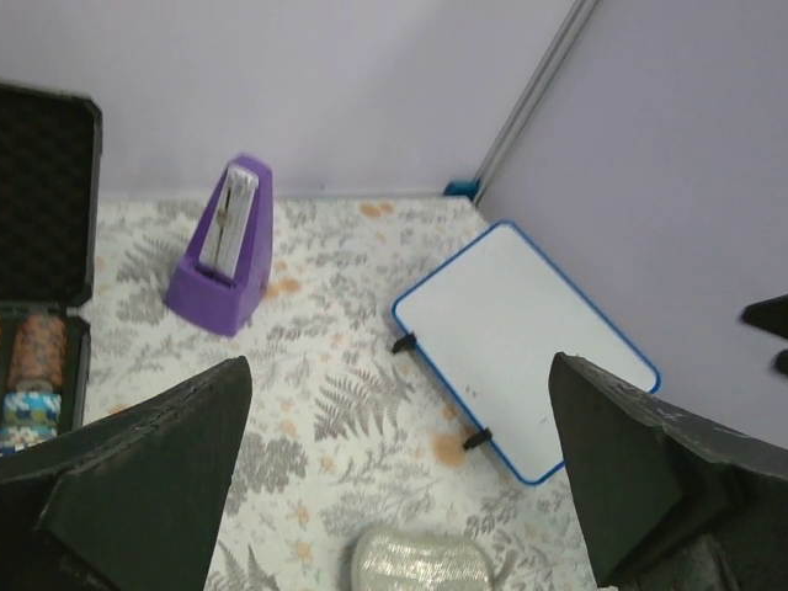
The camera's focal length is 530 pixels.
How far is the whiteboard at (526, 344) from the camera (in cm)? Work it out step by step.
Physical size ≈ 20.5 cm
Endpoints: (458, 399), (585, 298)
Size in pixels = sqrt((585 - 458)^2 + (399 - 298)^2) = 162 px
Depth = focal length * physical size / size in pixels = 530 * 20.5 / 162 = 67.1 cm
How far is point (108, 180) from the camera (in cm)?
69.6
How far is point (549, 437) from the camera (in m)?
0.631
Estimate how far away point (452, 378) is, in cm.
67.5
